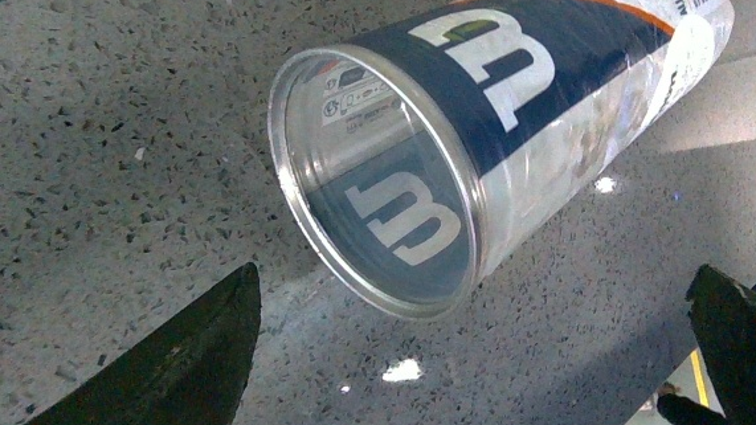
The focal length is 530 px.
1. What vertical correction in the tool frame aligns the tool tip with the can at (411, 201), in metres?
0.033 metres down
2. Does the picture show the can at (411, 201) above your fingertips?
yes
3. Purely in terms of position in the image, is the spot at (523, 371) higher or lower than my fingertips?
lower
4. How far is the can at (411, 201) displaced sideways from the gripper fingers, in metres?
0.013 metres left
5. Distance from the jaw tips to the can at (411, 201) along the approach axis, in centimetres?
8.2 centimetres
